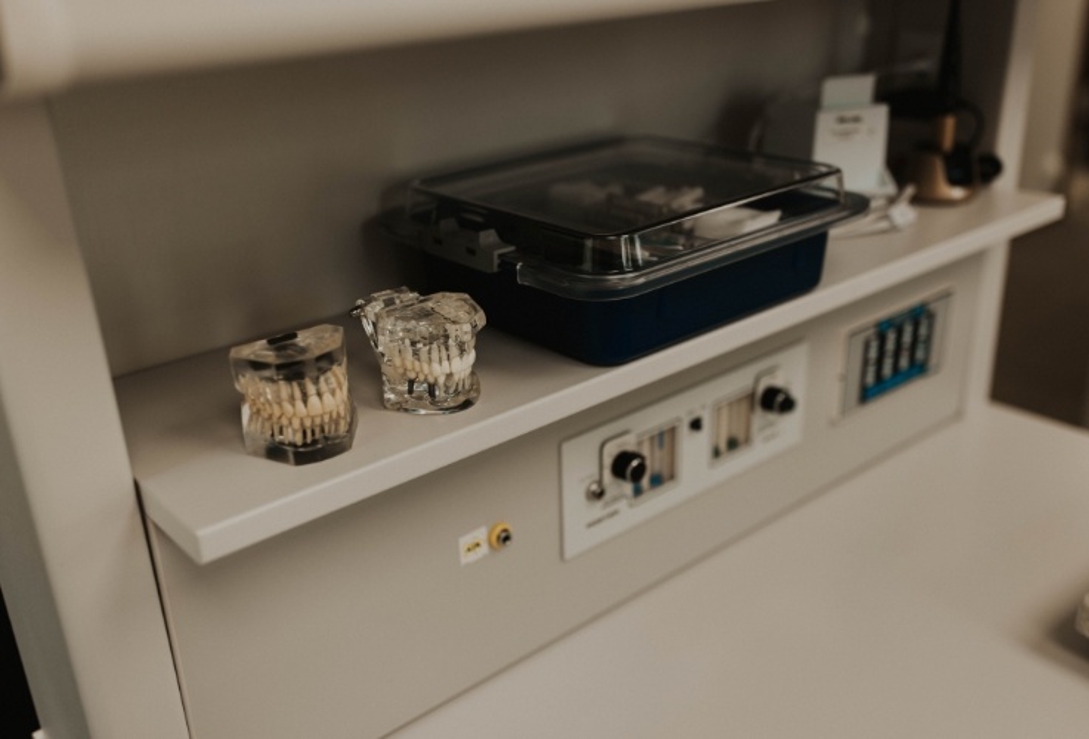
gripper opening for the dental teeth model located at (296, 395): 0.064 meters
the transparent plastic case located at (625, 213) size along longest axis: 0.326 meters
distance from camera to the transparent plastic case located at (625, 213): 1.138 meters
